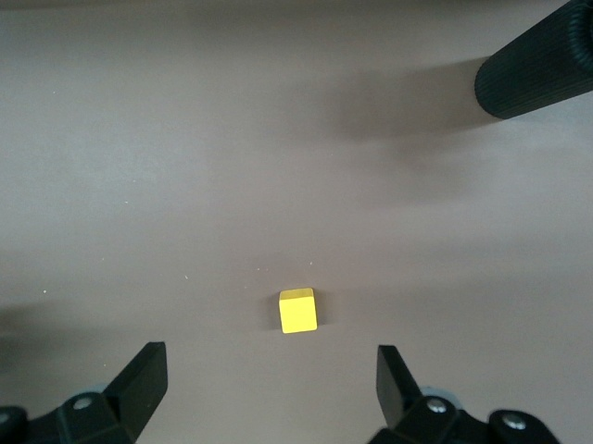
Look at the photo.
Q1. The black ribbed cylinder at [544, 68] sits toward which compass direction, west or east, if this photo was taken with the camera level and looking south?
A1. West.

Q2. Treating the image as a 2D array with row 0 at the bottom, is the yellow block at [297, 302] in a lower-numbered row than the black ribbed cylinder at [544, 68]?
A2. Yes.

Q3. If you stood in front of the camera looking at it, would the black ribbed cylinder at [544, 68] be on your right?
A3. No.

